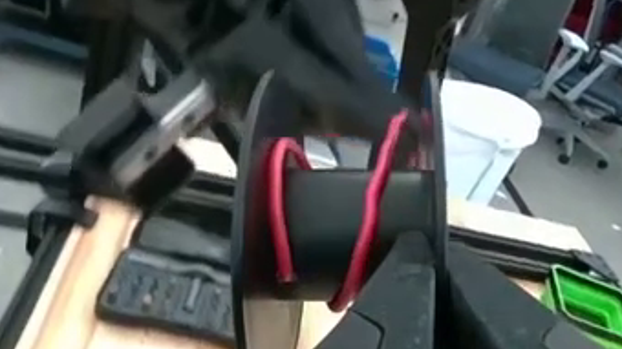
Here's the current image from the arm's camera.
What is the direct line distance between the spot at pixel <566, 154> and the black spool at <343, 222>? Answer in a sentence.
The distance of the spot at pixel <566, 154> from the black spool at <343, 222> is about 377.1 centimeters.
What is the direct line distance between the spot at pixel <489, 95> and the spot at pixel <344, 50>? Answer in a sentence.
The distance of the spot at pixel <489, 95> from the spot at pixel <344, 50> is about 196.8 centimeters.
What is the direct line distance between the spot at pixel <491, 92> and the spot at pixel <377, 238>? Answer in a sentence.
The distance of the spot at pixel <491, 92> from the spot at pixel <377, 238> is about 212.7 centimeters.
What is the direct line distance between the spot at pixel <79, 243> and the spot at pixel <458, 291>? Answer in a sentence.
The distance of the spot at pixel <79, 243> from the spot at pixel <458, 291> is about 60.3 centimeters.
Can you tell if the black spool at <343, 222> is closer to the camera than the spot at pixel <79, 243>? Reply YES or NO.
YES
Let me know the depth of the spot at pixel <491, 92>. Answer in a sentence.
From where the picture was taken, the spot at pixel <491, 92> is about 211.8 centimeters away.
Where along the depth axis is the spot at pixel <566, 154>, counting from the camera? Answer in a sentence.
The spot at pixel <566, 154> has a depth from the camera of 353.8 centimeters.
